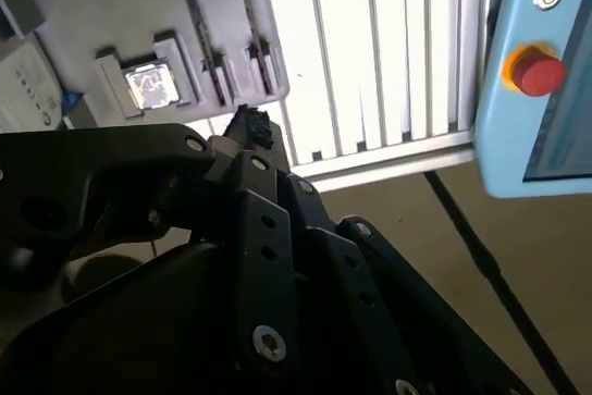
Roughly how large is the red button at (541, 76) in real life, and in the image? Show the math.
Physical size ≈ 3.2 cm
Endpoints: (516, 63), (559, 86)
Size in the image = √((559 - 516)² + (86 - 63)²) = 49 px
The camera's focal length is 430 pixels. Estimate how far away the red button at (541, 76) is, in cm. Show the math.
Depth = focal length · physical size / size in the image = 430 · 3.2 / 49 = 28.1 cm
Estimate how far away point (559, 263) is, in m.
1.429
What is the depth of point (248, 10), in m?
0.307
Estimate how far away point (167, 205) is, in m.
0.104
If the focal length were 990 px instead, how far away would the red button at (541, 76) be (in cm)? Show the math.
Depth = focal length · physical size / size in the image = 990 · 3.2 / 49 = 64.7 cm
